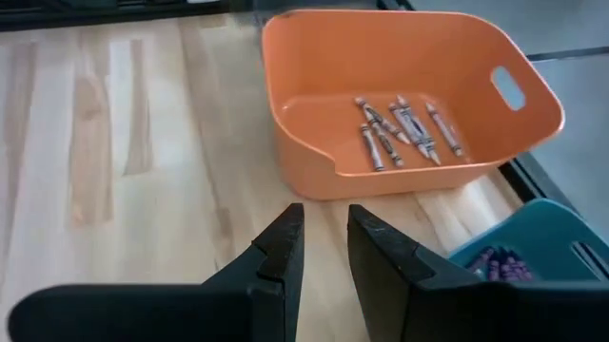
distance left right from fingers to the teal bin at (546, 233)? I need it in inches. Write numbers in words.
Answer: Nine inches to the right
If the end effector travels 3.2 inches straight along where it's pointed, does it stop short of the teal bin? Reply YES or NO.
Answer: YES
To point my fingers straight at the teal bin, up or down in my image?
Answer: Down
